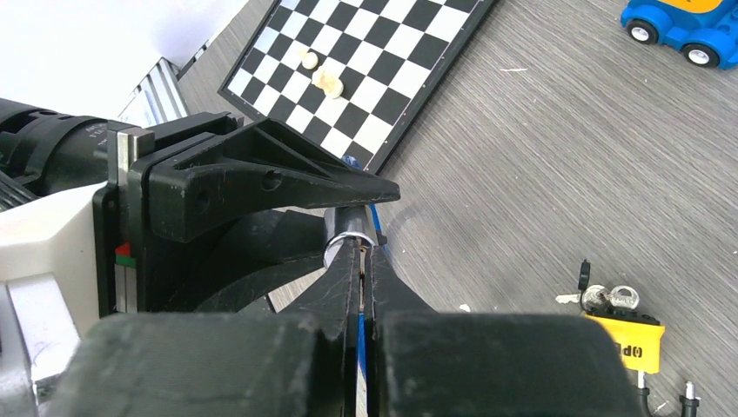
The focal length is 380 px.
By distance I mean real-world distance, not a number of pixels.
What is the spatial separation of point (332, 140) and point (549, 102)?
231 millimetres

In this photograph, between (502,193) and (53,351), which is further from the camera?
(502,193)

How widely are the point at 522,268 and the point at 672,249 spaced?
0.362 ft

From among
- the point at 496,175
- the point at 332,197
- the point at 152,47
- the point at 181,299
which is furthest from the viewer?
the point at 152,47

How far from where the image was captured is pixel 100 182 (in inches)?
5.39

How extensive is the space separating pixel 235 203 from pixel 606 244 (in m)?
0.300

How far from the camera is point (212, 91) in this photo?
1.965ft

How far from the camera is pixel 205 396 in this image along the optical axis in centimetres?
3.0

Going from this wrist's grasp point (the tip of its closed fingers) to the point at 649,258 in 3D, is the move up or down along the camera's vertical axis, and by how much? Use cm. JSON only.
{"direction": "down", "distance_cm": 2.2}

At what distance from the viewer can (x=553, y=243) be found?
1.073 feet

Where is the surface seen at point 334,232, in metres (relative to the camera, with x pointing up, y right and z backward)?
(-0.010, -0.016, -0.168)

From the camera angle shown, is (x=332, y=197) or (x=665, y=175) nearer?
(x=332, y=197)

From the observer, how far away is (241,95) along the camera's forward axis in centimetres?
53.4

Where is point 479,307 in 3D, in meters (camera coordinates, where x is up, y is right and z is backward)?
(-0.089, 0.099, -0.343)

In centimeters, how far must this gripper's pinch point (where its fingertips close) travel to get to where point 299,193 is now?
3.6

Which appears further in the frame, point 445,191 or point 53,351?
point 445,191

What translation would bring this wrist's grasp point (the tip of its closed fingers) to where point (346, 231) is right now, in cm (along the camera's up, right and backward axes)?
(0.7, -0.7, -1.4)

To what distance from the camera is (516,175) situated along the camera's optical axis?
0.354 metres

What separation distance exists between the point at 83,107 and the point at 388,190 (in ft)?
2.490

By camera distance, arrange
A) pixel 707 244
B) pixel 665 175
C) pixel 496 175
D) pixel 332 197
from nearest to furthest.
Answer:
pixel 332 197
pixel 707 244
pixel 665 175
pixel 496 175

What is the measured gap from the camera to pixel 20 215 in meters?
0.099

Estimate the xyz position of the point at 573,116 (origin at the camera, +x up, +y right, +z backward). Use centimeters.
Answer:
(8.5, 18.6, -34.2)

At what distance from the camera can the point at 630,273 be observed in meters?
0.296

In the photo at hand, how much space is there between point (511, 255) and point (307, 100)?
0.303m

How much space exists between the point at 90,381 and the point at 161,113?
73.7 cm

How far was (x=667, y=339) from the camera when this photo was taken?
0.909ft

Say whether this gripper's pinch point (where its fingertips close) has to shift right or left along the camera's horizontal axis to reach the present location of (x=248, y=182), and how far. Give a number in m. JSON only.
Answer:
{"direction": "left", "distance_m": 0.041}
